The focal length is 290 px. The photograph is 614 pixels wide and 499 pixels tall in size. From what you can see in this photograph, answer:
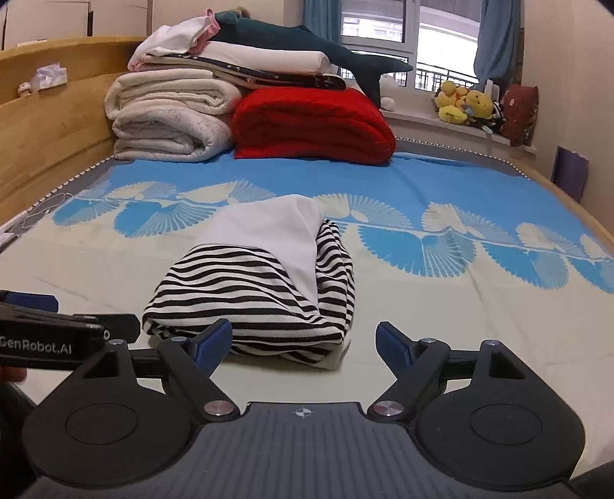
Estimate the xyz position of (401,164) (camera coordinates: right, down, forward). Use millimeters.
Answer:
(358, -342, 977)

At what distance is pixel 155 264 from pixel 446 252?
1.804 feet

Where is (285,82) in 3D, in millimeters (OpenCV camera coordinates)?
(-68, -626, 895)

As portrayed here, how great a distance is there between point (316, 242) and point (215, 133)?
71.6 cm

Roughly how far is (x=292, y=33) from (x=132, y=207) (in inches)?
35.04

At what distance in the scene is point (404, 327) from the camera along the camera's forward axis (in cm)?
36.7

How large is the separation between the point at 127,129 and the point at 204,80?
38.7 centimetres

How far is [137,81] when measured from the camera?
84.5 centimetres

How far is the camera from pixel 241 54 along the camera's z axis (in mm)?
854

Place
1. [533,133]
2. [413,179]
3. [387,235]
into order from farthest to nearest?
[533,133]
[413,179]
[387,235]

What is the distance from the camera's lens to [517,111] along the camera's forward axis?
1101 millimetres

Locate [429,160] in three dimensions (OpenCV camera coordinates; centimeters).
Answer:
(51.0, -39.2, 104.5)

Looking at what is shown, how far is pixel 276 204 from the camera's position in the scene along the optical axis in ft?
1.427

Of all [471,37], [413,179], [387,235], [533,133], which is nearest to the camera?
[387,235]

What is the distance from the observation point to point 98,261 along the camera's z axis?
17.96 inches

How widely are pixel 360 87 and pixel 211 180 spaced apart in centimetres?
72.0

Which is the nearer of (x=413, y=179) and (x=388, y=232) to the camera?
(x=388, y=232)

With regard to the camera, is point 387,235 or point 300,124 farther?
point 300,124

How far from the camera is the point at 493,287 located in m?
0.434

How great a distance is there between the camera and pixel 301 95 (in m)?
0.847

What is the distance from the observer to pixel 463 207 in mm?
708

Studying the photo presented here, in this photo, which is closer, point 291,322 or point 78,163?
point 291,322

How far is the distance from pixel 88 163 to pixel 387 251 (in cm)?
118.0
